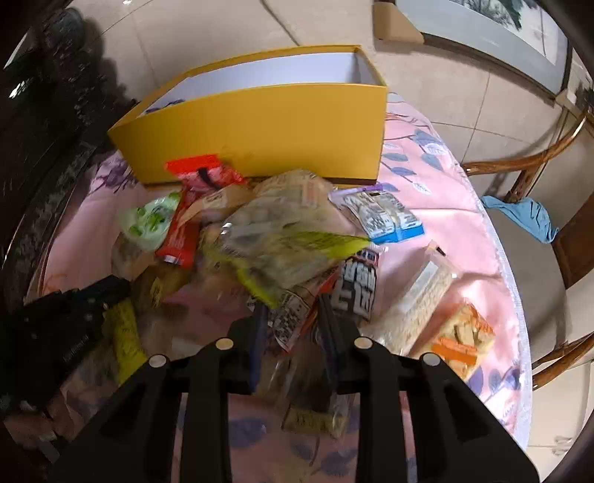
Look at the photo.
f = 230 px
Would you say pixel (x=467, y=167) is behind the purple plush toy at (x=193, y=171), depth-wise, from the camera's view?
No purple plush toy visible.
Give the pixel coordinates of a yellow-green bag.
(x=290, y=253)
Locate a printed wrapper and estimate the distance from the camera (inches).
(x=293, y=316), 4.8 inches
At which pixel can you see a black-white pack, and how far away, in inches?
(x=358, y=288), 6.0 inches
Which one is more in the foreground, pixel (x=319, y=212) or pixel (x=342, y=72)?
pixel (x=319, y=212)
